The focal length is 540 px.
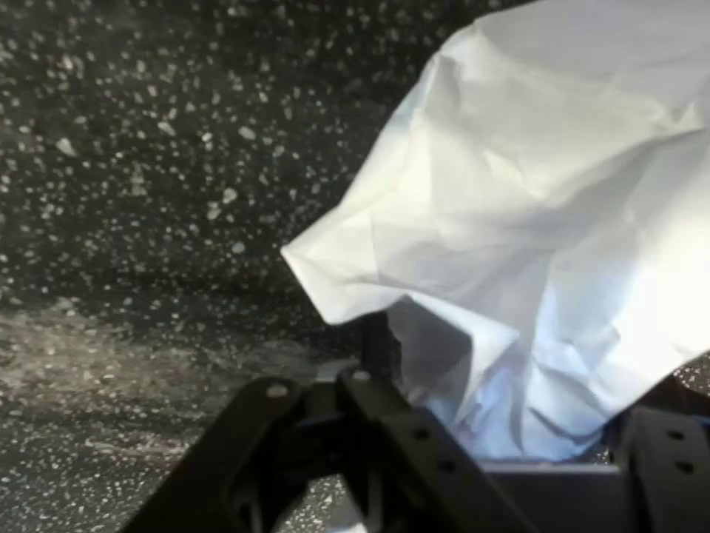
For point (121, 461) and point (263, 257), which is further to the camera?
point (121, 461)

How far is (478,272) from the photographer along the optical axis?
0.13 metres

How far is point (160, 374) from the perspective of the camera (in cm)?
18.6

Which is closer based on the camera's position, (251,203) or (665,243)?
(665,243)

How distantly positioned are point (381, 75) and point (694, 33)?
0.216ft

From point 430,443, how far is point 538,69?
0.264 ft

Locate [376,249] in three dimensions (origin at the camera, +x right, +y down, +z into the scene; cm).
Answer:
(0.5, -0.4, 13.4)

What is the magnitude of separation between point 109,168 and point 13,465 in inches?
5.90

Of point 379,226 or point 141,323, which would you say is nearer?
point 379,226

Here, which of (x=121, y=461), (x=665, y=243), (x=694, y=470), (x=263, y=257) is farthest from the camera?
(x=121, y=461)

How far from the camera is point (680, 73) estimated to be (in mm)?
112

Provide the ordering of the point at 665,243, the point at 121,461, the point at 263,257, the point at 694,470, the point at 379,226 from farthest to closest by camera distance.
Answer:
the point at 121,461, the point at 263,257, the point at 379,226, the point at 665,243, the point at 694,470

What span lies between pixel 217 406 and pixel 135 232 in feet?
0.26

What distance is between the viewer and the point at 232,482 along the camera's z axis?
9.0 centimetres

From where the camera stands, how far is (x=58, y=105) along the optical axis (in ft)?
0.41

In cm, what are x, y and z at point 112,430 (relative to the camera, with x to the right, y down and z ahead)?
(-9.0, 6.1, 20.6)

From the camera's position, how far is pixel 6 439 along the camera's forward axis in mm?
207

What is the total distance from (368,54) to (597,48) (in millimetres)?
49

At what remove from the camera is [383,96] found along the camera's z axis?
12.7 cm

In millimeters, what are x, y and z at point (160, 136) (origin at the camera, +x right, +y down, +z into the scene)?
(-46, -31, 132)

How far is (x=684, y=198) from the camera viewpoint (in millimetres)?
109

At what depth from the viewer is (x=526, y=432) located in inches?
4.65

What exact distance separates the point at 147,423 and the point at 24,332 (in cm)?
5.5
